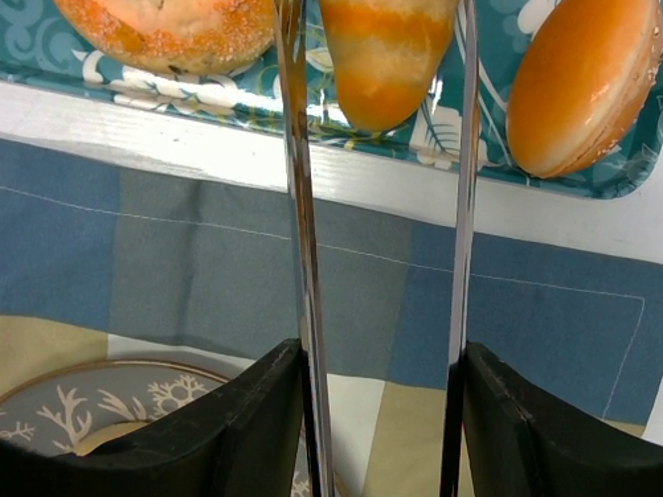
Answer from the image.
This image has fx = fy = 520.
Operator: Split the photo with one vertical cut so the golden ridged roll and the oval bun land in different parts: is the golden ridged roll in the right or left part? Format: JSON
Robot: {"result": "left"}
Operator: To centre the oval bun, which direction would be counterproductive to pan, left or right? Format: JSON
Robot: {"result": "left"}
